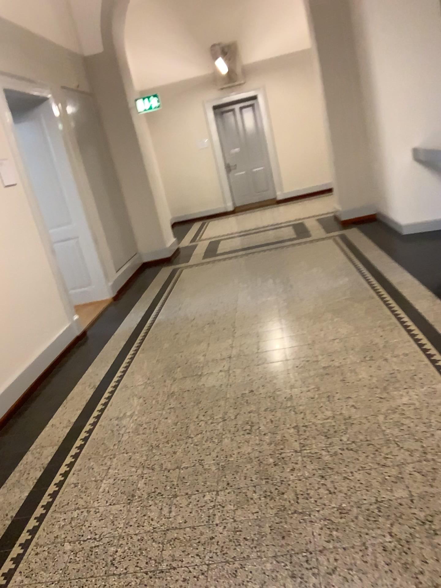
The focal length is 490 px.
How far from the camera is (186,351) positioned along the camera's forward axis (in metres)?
3.84

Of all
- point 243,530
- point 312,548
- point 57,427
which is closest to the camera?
point 312,548

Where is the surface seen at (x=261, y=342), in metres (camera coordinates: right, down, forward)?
(0.30, 0.38, 3.69)

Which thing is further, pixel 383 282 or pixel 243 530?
pixel 383 282

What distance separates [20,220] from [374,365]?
9.96 feet

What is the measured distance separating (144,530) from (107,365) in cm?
199

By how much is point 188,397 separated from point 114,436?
0.52 meters

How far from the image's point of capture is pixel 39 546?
2123 millimetres

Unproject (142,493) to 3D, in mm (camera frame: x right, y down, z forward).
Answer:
(-369, 943, 2297)

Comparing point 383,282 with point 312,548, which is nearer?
point 312,548

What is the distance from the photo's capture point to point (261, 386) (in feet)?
10.00

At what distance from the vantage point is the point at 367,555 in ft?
5.62

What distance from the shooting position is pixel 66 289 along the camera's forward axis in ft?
16.2

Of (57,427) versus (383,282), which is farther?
(383,282)

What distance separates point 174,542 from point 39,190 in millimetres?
3840

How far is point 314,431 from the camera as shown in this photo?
2.46 m

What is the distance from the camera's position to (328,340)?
11.4 ft

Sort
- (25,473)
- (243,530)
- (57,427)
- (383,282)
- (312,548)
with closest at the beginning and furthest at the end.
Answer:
(312,548), (243,530), (25,473), (57,427), (383,282)

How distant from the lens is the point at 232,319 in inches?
170

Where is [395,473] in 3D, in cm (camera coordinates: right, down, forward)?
(73, 76, 206)

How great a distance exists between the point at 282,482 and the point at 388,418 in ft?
2.15

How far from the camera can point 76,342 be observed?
465 centimetres

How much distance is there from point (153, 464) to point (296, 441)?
73cm
